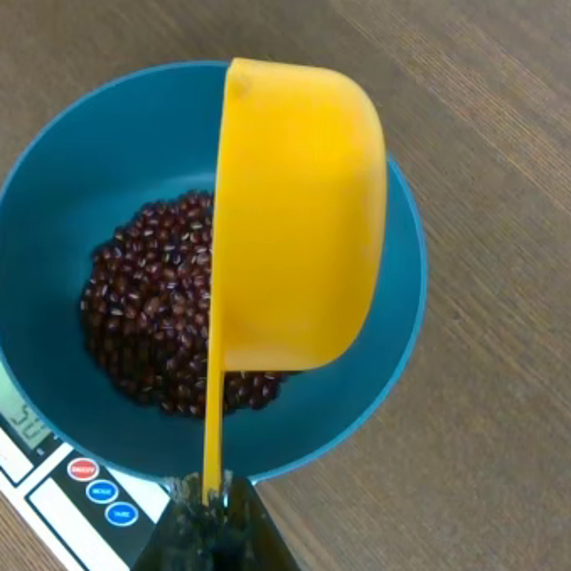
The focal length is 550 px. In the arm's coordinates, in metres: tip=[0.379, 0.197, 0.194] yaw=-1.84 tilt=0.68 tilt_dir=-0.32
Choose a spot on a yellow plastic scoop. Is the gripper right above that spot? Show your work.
Yellow plastic scoop: at (300, 165)
Going straight down, the gripper lands at: (208, 461)
Error right in the image ~ 0.013 m
Error up in the image ~ 0.059 m
Image right, in the arm's axes = (cos(yaw), sin(yaw)) = (cos(-1.84), sin(-1.84)) = (-0.266, -0.964)
Image up, in the arm's axes = (-sin(yaw), cos(yaw)) = (0.964, -0.266)
Move = error right * image right + error up * image up = 0.013 * (-0.266, -0.964) + 0.059 * (0.964, -0.266) = (0.053, -0.028) m
Target = tip + move = (0.379, 0.197) + (0.053, -0.028) = (0.432, 0.169) m
Length of the move = sqrt(0.053**2 + (-0.028)**2) = 0.060 m
Lined up (within 0.02 m)? 0.060 >= 0.02, so no
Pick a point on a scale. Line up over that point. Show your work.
Scale: at (90, 507)
Going straight down, the gripper lands at: (208, 461)
Error right in the image ~ -0.058 m
Error up in the image ~ -0.022 m
Image right, in the arm's axes = (cos(yaw), sin(yaw)) = (cos(-1.84), sin(-1.84)) = (-0.266, -0.964)
Image up, in the arm's axes = (-sin(yaw), cos(yaw)) = (0.964, -0.266)
Move = error right * image right + error up * image up = -0.058 * (-0.266, -0.964) + (-0.022) * (0.964, -0.266) = (-0.006, 0.062) m
Target = tip + move = (0.379, 0.197) + (-0.006, 0.062) = (0.373, 0.259) m
Length of the move = sqrt((-0.006)**2 + 0.062**2) = 0.062 m
Lined up before the move (within 0.02 m)? 0.062 >= 0.02, so no
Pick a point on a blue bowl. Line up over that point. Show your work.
Blue bowl: at (120, 154)
Going straight down, the gripper lands at: (208, 461)
Error right in the image ~ -0.044 m
Error up in the image ~ 0.137 m
Image right, in the arm's axes = (cos(yaw), sin(yaw)) = (cos(-1.84), sin(-1.84)) = (-0.266, -0.964)
Image up, in the arm's axes = (-sin(yaw), cos(yaw)) = (0.964, -0.266)
Move = error right * image right + error up * image up = -0.044 * (-0.266, -0.964) + 0.137 * (0.964, -0.266) = (0.144, 0.006) m
Target = tip + move = (0.379, 0.197) + (0.144, 0.006) = (0.523, 0.203) m
Length of the move = sqrt(0.144**2 + 0.006**2) = 0.144 m
Lined up before the move (within 0.02 m)? 0.144 >= 0.02, so no
